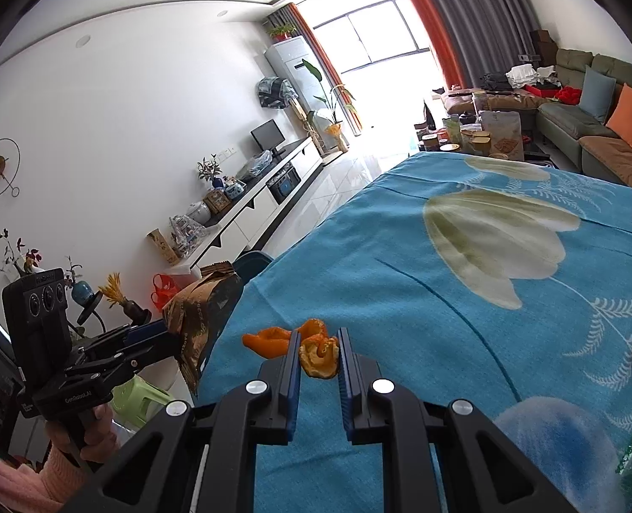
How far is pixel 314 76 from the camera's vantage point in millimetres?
2630

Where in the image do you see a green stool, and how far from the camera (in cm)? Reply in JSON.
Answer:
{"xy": [141, 395], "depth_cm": 91.1}

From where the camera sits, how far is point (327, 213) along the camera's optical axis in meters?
1.983

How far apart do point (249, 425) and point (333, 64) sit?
3.784 m

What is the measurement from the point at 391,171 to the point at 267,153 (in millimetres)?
2237

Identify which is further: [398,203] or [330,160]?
[330,160]

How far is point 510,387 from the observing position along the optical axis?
9.9cm

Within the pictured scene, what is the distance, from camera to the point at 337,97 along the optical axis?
2.950 meters

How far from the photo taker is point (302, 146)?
8.262 feet

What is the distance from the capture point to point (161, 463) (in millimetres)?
40

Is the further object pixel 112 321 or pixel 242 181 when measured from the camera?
pixel 242 181

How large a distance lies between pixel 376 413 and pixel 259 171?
2360 mm

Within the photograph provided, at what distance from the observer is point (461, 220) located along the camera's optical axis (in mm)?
211

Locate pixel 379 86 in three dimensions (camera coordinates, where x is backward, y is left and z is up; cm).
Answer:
(-319.7, -93.2, 254.1)

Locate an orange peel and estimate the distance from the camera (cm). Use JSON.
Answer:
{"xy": [318, 354], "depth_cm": 10.1}

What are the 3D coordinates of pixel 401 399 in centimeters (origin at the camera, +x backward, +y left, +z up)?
(-6.9, -2.7, -4.4)

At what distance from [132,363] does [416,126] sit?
54.41 inches

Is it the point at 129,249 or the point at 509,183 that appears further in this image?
the point at 129,249

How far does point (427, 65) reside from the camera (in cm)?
274.5
